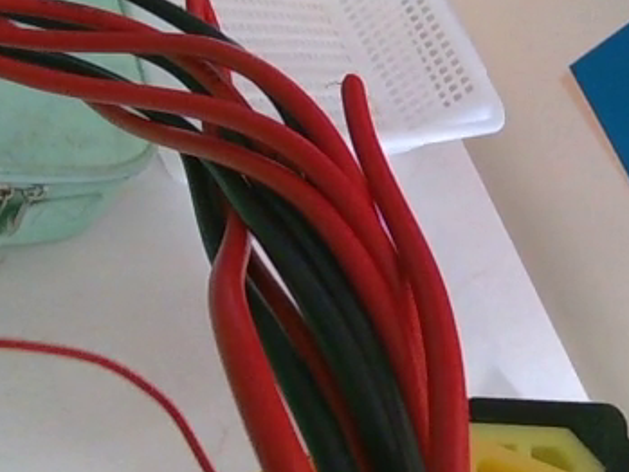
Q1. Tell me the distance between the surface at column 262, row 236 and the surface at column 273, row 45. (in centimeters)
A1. approximately 59.1 cm

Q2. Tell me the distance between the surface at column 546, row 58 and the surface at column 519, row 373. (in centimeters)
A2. approximately 35.7 cm

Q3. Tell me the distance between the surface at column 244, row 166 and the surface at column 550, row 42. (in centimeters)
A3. approximately 76.2 cm

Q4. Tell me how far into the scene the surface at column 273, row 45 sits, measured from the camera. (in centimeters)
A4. approximately 64.6 cm

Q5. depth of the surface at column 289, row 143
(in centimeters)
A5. approximately 8.4 cm

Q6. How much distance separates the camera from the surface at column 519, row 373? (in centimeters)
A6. approximately 66.0 cm

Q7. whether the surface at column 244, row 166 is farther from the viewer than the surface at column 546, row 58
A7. no

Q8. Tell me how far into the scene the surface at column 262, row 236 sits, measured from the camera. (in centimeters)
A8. approximately 8.2 cm

